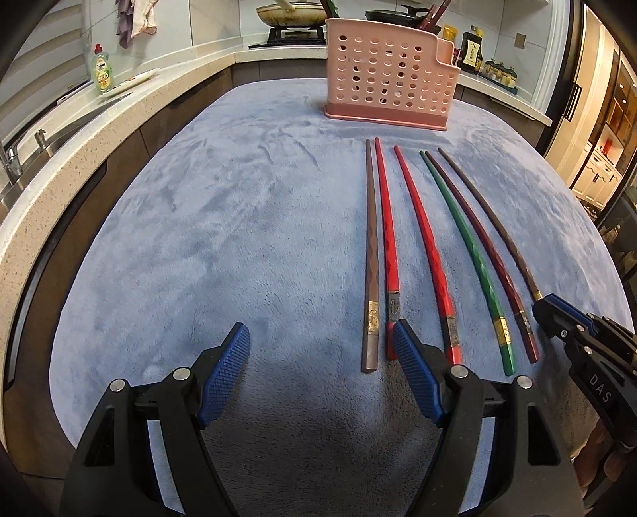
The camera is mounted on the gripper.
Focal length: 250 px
Which sits in front relative to the camera, the spot at (241, 144) or the spot at (358, 235)?
1. the spot at (241, 144) 2. the spot at (358, 235)
2
Calculate the distance from the spot at (269, 119) to the spot at (366, 416).
1. 20.6 cm 2. 33.9 cm
2
Measure the spot at (354, 160) to the spot at (241, 144), straight line.
1. 12.9 cm 2. 24.7 cm
1
Give the depth of the spot at (366, 416) relative to the camera.
1. 10.0 cm 2. 5.3 cm
1
Distance from camera to the spot at (505, 357): does it exceed 7 cm?
1. No 2. Yes
2
Find the distance between the spot at (269, 119) and the camera.
1. 28.9 cm 2. 49.9 cm
1
I'd like the distance from the camera to the spot at (354, 160).
1. 13.1 cm 2. 22.5 cm
2
I want to know how far the spot at (505, 357) is from the spot at (358, 235).
1. 13.1 cm 2. 7.1 cm
1
